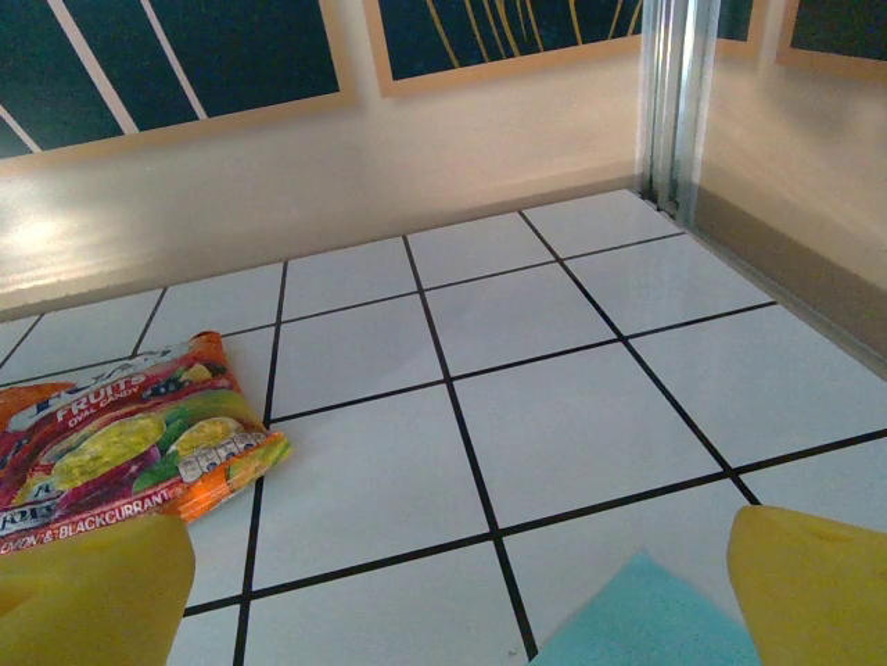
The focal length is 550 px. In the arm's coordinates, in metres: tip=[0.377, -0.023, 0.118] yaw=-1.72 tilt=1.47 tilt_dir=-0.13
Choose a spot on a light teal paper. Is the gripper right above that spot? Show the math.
Light teal paper: pixel (647, 618)
Going straight down, the gripper lands: below the picture
Error right in the picture ≈ 0.051 m
Error up in the picture ≈ 0.044 m
Picture right, in the arm's axes = (cos(yaw), sin(yaw)) = (cos(-1.72), sin(-1.72)) = (-0.149, -0.989)
Picture up, in the arm's axes = (-sin(yaw), cos(yaw)) = (0.989, -0.149)
Move = error right × picture right + error up × picture up = 0.051 × (-0.149, -0.989) + 0.044 × (0.989, -0.149) = (0.036, -0.057) m
New position = tip + move = (0.377, -0.023) + (0.036, -0.057) = (0.413, -0.080) m
Distance to move = √(0.036² + (-0.057)²) = 0.067 m
Lined up (within 0.02 m)? 0.067 ≥ 0.02, so no
